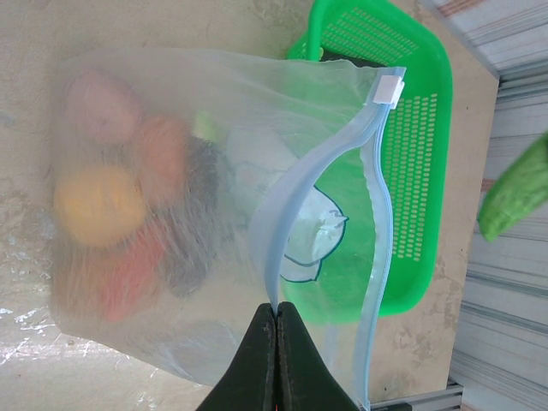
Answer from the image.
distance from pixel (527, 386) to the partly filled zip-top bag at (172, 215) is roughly 782 mm
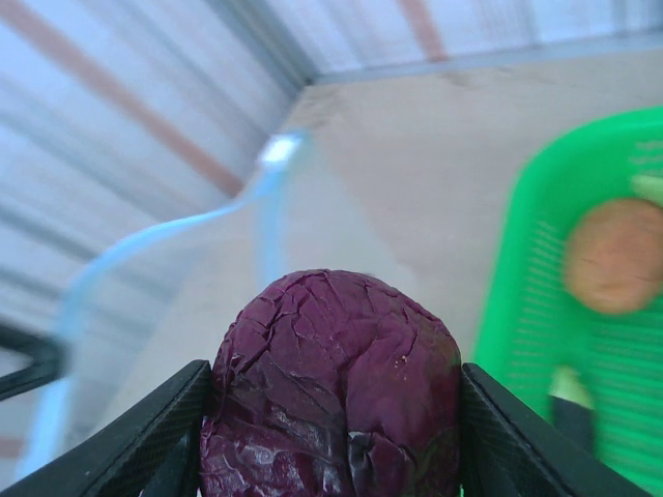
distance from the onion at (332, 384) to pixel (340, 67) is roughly 740 mm
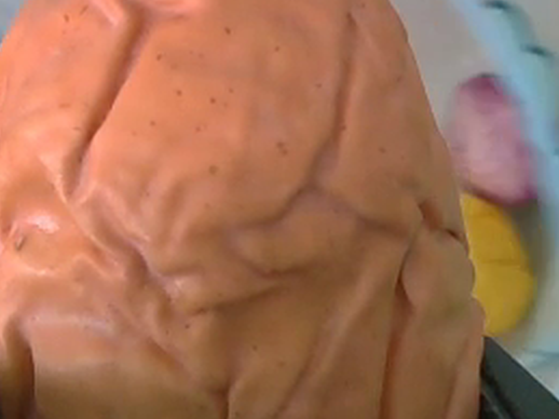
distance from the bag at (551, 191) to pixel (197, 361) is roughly 386 mm
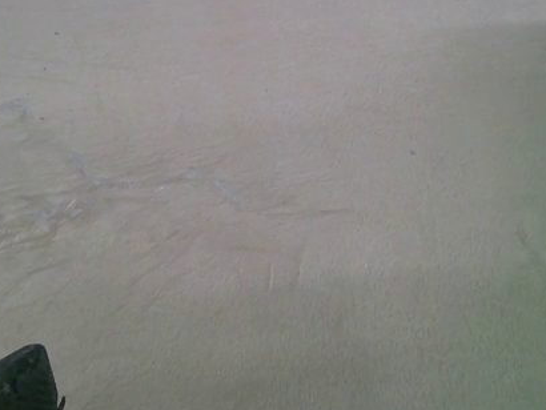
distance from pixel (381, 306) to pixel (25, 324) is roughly 117 mm
